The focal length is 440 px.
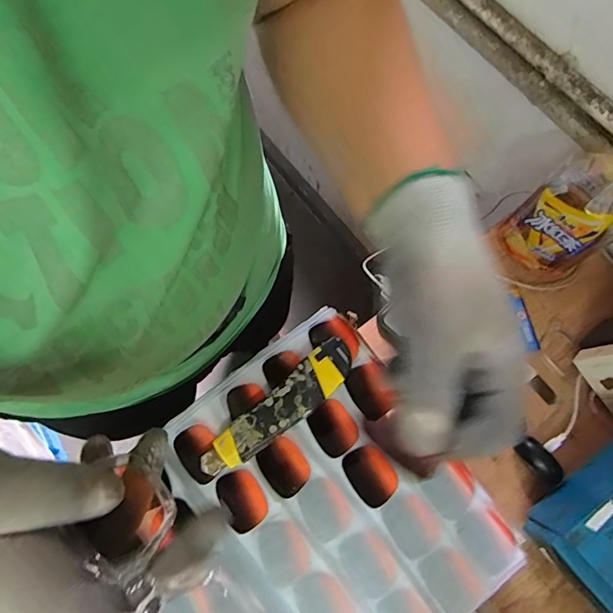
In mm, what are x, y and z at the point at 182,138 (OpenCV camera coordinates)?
(-64, -87, 227)

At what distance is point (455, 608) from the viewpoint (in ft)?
1.16

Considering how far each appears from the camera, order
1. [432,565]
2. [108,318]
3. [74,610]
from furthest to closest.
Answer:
[432,565] > [108,318] > [74,610]

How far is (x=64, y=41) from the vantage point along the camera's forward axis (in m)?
0.17

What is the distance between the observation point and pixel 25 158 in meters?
0.18

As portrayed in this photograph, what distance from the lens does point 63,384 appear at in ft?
0.95

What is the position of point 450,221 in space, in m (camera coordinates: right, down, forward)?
(0.080, -0.048, 0.246)

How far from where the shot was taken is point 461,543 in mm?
368

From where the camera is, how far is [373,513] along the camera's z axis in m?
0.37

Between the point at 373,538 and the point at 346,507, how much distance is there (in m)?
0.03

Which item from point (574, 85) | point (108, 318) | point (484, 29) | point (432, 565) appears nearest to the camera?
point (108, 318)

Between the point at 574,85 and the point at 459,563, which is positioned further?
the point at 574,85

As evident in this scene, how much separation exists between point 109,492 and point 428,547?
27.2cm

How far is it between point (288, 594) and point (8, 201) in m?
0.34

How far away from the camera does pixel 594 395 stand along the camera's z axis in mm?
525

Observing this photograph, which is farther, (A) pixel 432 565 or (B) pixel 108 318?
(A) pixel 432 565

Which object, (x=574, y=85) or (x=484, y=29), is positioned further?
(x=484, y=29)

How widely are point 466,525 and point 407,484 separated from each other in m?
0.06

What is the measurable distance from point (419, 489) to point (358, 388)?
0.324 feet

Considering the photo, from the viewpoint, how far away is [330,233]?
1.38 m

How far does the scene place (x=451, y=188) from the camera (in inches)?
9.89

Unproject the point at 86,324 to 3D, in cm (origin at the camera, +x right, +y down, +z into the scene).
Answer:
(-13.1, 1.1, 26.5)

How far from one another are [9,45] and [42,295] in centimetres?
11.8
